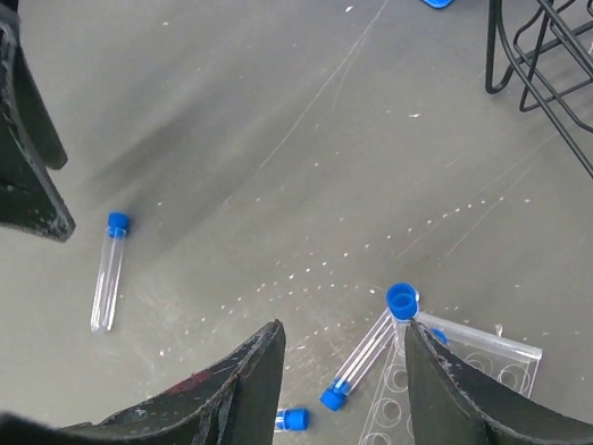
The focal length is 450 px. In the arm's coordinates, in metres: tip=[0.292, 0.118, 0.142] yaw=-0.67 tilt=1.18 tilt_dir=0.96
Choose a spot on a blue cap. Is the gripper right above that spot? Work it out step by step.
Blue cap: at (402, 302)
Where the gripper would land: (378, 370)
Error right in the picture ~ 0.018 m
Error up in the picture ~ 0.022 m
Picture right, in the arm's axes = (cos(yaw), sin(yaw)) = (cos(-0.67), sin(-0.67)) = (0.784, -0.621)
Picture up, in the arm's axes = (-sin(yaw), cos(yaw)) = (0.621, 0.784)
Move = error right * picture right + error up * picture up = 0.018 * (0.784, -0.621) + 0.022 * (0.621, 0.784) = (0.028, 0.006) m
Goal = tip + move = (0.292, 0.118) + (0.028, 0.006) = (0.320, 0.124) m
Length of the move = sqrt(0.028**2 + 0.006**2) = 0.029 m
Lined up (within 0.02 m)? 0.029 >= 0.02, so no
